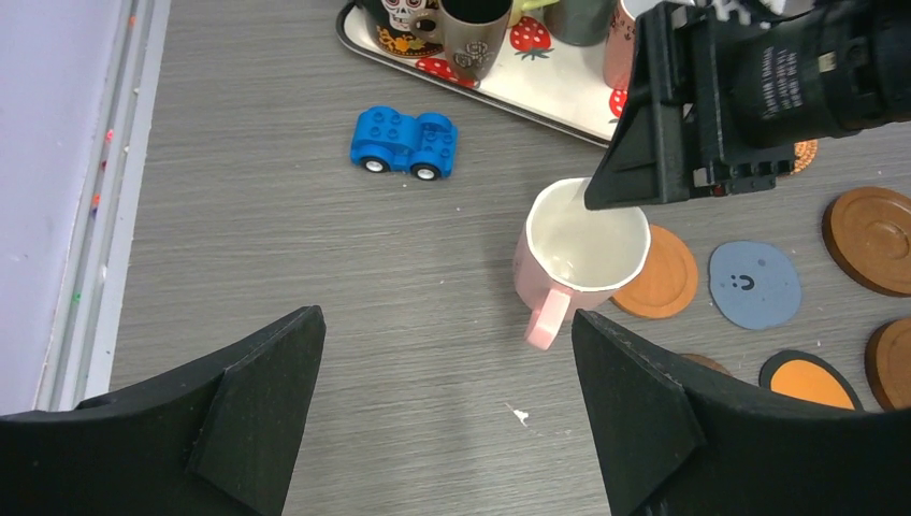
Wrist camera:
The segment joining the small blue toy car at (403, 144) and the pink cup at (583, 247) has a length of 7.2 in.
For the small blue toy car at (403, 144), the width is 1.9 in.
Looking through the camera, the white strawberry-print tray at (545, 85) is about 19.2 in away.
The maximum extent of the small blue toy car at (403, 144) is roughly 3.6 in.
